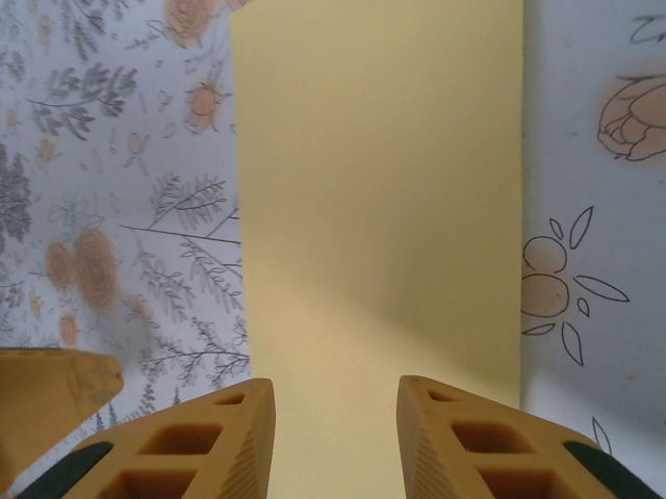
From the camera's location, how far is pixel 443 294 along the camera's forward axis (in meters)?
0.112

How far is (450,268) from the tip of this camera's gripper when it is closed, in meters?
0.045

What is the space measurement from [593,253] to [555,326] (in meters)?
0.020

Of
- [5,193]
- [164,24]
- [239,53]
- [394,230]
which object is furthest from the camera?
[5,193]

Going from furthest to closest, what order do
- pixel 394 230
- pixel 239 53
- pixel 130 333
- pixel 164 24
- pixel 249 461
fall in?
1. pixel 130 333
2. pixel 164 24
3. pixel 239 53
4. pixel 394 230
5. pixel 249 461

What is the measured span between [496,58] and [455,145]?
0.87 inches

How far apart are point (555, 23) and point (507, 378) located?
85 mm

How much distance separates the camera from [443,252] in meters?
0.111

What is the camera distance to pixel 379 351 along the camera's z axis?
4.94 inches

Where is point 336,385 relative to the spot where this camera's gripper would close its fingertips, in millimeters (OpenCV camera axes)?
(0, 11, 42)

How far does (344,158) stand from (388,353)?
0.061 metres

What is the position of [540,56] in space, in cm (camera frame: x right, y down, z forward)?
(4.7, -4.4, 9.3)

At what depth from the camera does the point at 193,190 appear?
0.166 metres

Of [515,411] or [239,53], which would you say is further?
[239,53]

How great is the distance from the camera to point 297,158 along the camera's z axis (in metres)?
0.134

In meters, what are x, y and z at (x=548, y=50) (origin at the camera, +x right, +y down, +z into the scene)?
(0.049, -0.045, 0.092)

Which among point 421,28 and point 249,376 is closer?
point 421,28

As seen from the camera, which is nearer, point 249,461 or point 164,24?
point 249,461

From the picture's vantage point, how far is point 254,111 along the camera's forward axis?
142 mm

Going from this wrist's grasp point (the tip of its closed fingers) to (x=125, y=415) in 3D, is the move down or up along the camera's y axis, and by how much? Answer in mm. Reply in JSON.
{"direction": "down", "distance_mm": 55}

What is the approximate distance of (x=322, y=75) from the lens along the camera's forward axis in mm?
126

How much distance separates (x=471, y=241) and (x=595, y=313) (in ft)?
0.106

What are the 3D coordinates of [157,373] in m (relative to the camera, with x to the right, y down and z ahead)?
(-0.085, 0.060, 0.196)

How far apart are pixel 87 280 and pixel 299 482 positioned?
6.20 inches

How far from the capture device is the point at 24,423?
6.52 inches

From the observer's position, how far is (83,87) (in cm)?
20.2

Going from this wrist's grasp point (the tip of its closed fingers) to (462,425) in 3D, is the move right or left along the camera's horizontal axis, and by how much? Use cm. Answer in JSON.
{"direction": "right", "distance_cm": 2.2}
